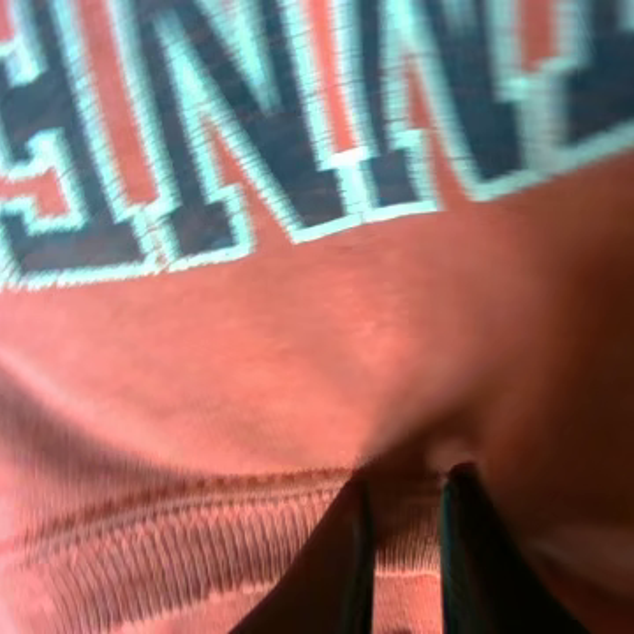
Is the T-shirt at (312, 240) right of the gripper or left of it? Return JSON.
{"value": "left"}
What's the camera depth reading for the T-shirt at (312, 240) in cm? Return JSON.
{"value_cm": 9.7}
camera view, up or down, to get the fingers pointed at the T-shirt at (312, 240)
Return JSON.
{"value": "up"}
